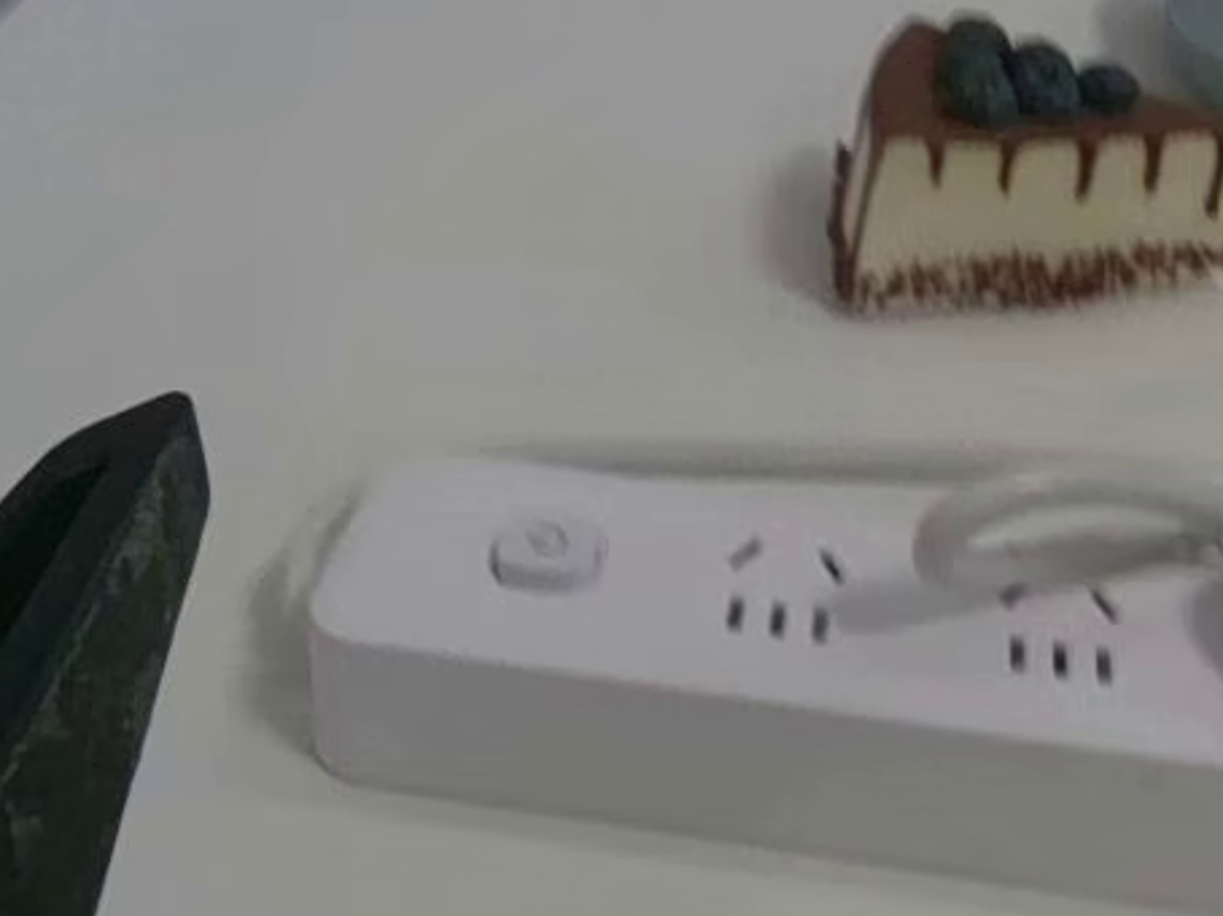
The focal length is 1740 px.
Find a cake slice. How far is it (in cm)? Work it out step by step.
Location: (1025, 200)
Edge pixels: (1044, 46), (1053, 305)
Span in pixels = sqrt((1053 - 1044)^2 + (305 - 46)^2) = 259 px
Actual span: about 5.7 cm
Depth = focal length * actual span / span in pixels = 1740 * 5.7 / 259 = 38.3 cm
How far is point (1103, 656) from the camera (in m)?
0.257
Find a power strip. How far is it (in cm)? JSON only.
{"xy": [618, 645], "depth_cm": 25.4}
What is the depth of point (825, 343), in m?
0.381
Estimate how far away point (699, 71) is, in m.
0.497
